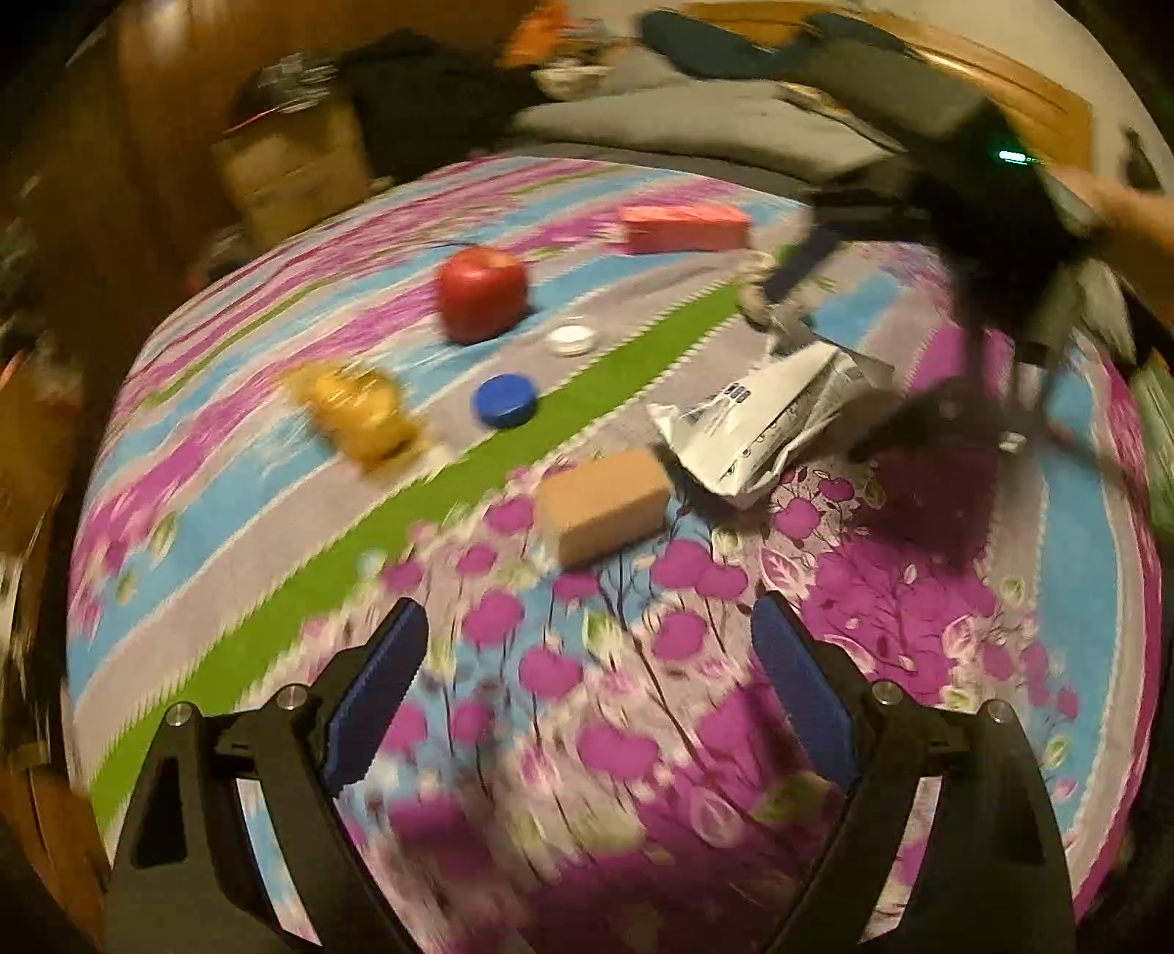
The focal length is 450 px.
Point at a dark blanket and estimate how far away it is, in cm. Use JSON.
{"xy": [442, 120], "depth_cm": 108.9}
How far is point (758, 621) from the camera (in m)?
0.113
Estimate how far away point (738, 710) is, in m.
0.139
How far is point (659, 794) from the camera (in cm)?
12.4
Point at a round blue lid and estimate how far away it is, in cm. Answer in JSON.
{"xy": [507, 398], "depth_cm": 25.8}
